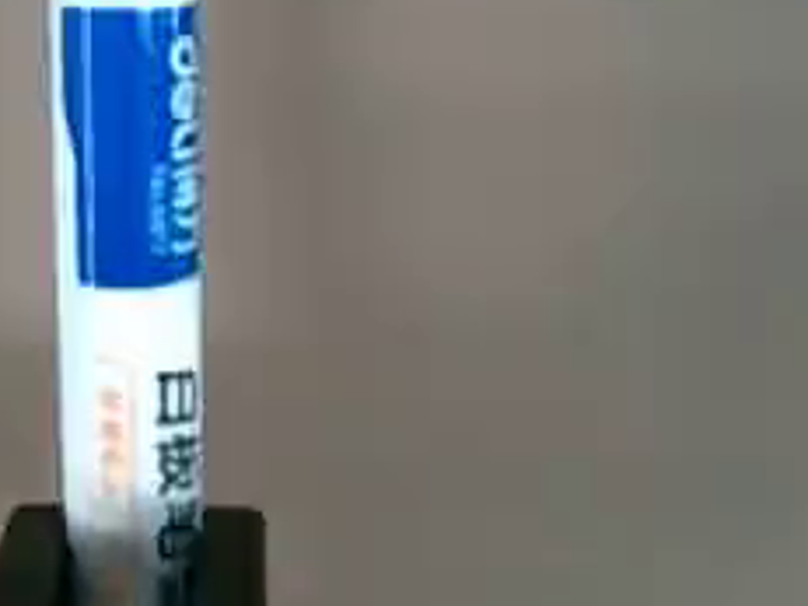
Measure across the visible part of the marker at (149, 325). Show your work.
True size ≈ 1.4 cm
Endpoints: (61, 325), (197, 325)
Apparent size = 197 − 61 = 136 px
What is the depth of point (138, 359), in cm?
13.4
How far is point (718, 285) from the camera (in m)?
0.22
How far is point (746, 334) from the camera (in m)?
0.22
